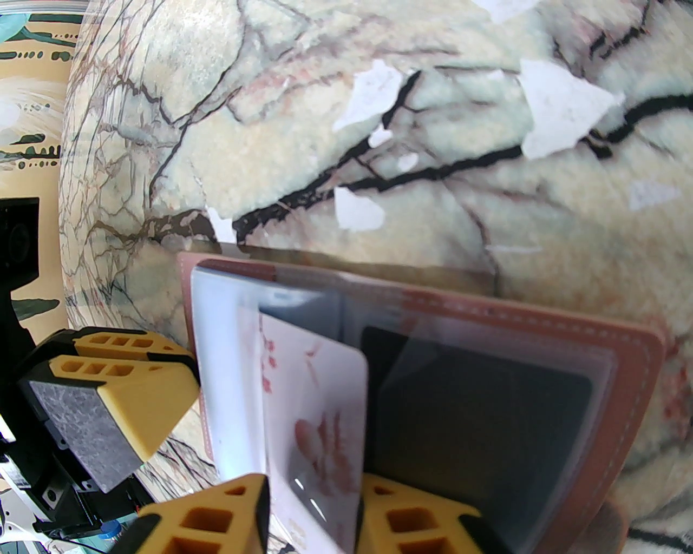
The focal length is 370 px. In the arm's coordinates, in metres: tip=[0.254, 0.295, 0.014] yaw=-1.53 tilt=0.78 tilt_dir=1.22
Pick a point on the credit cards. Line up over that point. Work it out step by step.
Credit cards: at (317, 395)
Where the gripper would land: (321, 460)
Error right in the picture ≈ -0.002 m
Error up in the picture ≈ 0.020 m
Picture right, in the arm's axes = (cos(yaw), sin(yaw)) = (cos(-1.53), sin(-1.53)) = (0.041, -0.999)
Picture up, in the arm's axes = (-sin(yaw), cos(yaw)) = (0.999, 0.041)
Move = error right × picture right + error up × picture up = -0.002 × (0.041, -0.999) + 0.020 × (0.999, 0.041) = (0.020, 0.003) m
Target = tip + move = (0.254, 0.295) + (0.020, 0.003) = (0.274, 0.298) m
Length of the move = √(0.020² + 0.003²) = 0.02022 m
Already lined up (within 0.02 m)? 0.02022 ≥ 0.02, so no
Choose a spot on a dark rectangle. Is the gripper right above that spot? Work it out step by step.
Dark rectangle: at (477, 411)
Where the gripper would land: (321, 460)
Error right in the picture ≈ 0.036 m
Error up in the picture ≈ 0.026 m
Picture right, in the arm's axes = (cos(yaw), sin(yaw)) = (cos(-1.53), sin(-1.53)) = (0.041, -0.999)
Picture up, in the arm's axes = (-sin(yaw), cos(yaw)) = (0.999, 0.041)
Move = error right × picture right + error up × picture up = 0.036 × (0.041, -0.999) + 0.026 × (0.999, 0.041) = (0.027, -0.035) m
Target = tip + move = (0.254, 0.295) + (0.027, -0.035) = (0.281, 0.260) m
Length of the move = √(0.027² + (-0.035)²) = 0.044 m
Lined up (within 0.02 m)? 0.044 ≥ 0.02, so no
